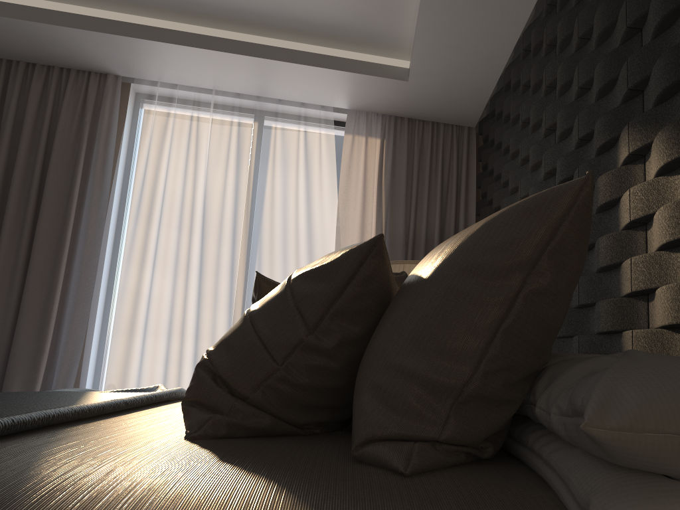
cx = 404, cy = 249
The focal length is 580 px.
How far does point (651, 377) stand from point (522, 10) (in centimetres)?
256

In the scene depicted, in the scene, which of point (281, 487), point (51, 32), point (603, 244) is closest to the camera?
point (281, 487)

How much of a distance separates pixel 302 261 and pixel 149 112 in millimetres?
1409

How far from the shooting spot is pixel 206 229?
377 cm

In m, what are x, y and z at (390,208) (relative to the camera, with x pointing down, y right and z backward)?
(-0.29, -0.09, -4.12)

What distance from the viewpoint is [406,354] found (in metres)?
0.96

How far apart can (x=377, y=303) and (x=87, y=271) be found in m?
3.04

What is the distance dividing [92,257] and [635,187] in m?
3.21

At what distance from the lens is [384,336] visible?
1.02 metres

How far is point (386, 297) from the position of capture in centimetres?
116

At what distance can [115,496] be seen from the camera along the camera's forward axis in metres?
0.69

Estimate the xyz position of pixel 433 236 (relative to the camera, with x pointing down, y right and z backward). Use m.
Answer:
(-0.09, 0.21, -4.17)

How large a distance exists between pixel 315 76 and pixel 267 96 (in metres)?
0.50

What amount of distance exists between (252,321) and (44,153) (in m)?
3.17

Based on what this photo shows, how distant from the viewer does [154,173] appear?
3774 millimetres

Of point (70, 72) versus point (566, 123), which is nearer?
point (566, 123)

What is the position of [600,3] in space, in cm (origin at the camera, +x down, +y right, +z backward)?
(-86, 69, -205)

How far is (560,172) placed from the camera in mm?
2278

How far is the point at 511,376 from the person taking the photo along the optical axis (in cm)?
95

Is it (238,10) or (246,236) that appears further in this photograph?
(246,236)

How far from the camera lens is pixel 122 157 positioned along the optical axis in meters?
3.76

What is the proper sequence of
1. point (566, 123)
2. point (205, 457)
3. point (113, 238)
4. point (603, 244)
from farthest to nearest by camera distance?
point (113, 238)
point (566, 123)
point (603, 244)
point (205, 457)

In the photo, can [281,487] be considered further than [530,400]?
No
